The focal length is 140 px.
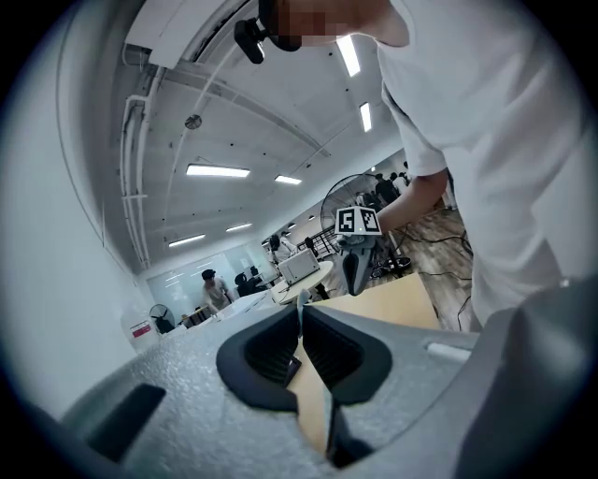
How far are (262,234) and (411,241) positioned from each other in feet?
18.772

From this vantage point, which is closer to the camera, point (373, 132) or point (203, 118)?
point (203, 118)

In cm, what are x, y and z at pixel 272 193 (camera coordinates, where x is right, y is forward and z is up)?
(-120.3, 605.3, 187.3)

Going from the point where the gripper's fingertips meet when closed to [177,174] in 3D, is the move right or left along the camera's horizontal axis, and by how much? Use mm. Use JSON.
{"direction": "left", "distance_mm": 2763}

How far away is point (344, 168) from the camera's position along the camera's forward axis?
15.836 feet

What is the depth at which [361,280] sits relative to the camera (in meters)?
0.276

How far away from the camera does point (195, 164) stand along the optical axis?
1.715 meters

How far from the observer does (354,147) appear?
4.424 meters

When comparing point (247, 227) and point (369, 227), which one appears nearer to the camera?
point (369, 227)

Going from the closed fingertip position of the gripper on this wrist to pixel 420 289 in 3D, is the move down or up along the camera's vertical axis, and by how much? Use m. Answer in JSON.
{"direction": "down", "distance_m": 0.158}

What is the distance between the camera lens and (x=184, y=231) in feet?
14.788

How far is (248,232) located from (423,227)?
6332 millimetres

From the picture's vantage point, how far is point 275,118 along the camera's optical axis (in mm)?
2324

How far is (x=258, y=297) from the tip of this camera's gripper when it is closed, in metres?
0.549

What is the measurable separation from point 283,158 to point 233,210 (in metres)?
3.316

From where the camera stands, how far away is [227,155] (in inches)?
114.24

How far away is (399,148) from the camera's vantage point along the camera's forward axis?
372.7 cm

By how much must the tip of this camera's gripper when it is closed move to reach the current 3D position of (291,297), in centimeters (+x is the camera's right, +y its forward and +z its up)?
(-7.5, 110.4, -50.9)

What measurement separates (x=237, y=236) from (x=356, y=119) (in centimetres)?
614.9

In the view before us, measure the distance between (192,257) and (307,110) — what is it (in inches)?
233.52

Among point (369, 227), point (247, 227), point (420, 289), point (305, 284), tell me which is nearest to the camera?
point (369, 227)

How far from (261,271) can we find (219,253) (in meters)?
1.971

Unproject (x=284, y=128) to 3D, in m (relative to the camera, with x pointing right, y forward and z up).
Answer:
(-0.335, 2.711, 2.398)

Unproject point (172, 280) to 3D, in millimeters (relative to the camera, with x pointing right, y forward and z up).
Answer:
(-4471, 3829, -1587)

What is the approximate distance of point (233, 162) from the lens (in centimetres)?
321.2

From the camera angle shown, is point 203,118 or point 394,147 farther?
point 394,147

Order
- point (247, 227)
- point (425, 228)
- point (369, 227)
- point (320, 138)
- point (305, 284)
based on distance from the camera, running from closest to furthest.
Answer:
point (369, 227) < point (305, 284) < point (425, 228) < point (320, 138) < point (247, 227)
